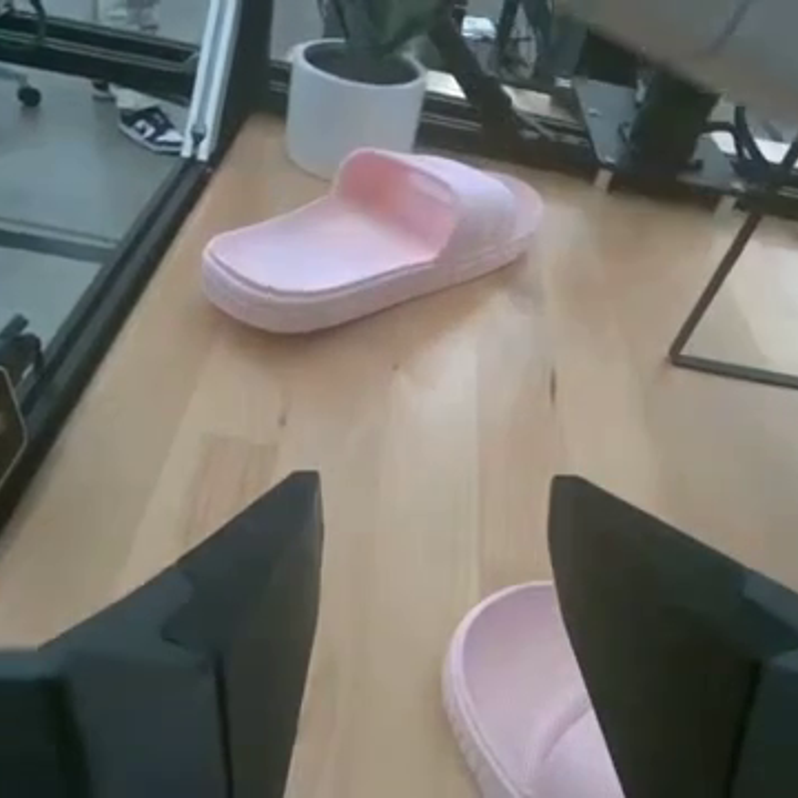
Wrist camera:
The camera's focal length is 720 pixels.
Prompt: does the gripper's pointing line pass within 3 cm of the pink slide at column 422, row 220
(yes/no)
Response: yes

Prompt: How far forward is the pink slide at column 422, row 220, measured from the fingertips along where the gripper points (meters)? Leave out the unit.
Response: 0.346

